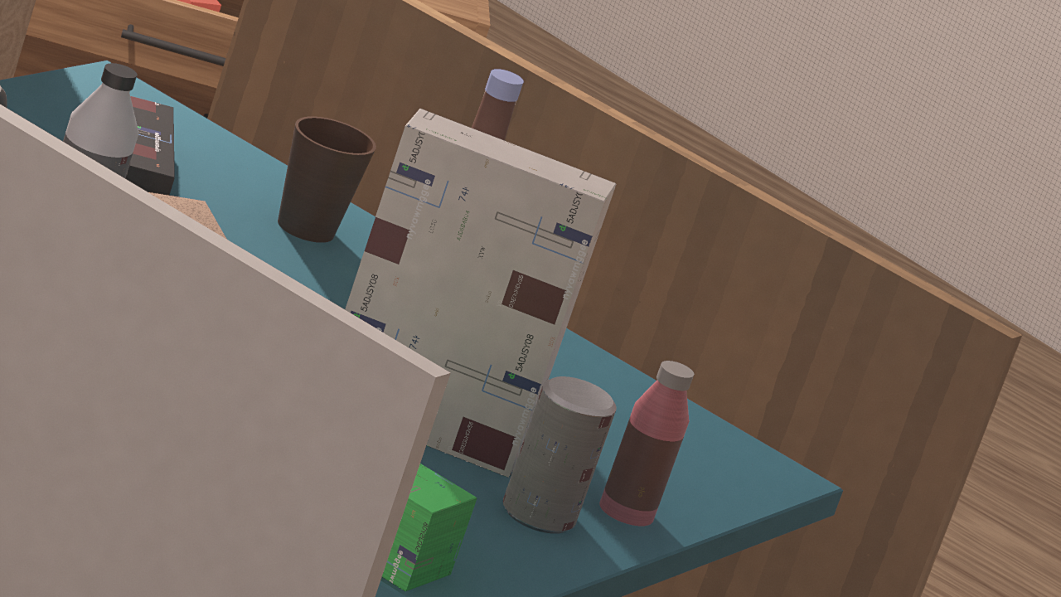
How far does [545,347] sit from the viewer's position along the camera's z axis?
410.6 cm

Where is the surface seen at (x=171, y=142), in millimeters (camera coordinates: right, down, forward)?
(-340, -148, 4508)

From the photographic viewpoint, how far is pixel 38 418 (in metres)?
3.809

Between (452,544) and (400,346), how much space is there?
34.4 cm

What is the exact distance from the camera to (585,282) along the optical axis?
4.755m

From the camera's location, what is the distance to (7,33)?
15.756 feet

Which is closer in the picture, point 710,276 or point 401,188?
point 401,188

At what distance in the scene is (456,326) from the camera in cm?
411.7

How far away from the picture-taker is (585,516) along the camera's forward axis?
4.129 meters

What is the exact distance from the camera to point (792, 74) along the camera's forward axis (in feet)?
25.497

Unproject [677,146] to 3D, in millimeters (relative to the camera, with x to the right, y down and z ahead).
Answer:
(145, -150, 4687)

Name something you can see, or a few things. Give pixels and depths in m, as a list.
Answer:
- bottle (649, 448): 4.115 m
- can (559, 454): 4.041 m

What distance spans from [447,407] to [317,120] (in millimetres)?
473

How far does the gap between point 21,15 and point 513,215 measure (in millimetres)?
913

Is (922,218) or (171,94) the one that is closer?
(171,94)

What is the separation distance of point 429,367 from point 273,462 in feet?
0.548

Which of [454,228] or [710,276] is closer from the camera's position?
[454,228]

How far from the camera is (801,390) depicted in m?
4.634
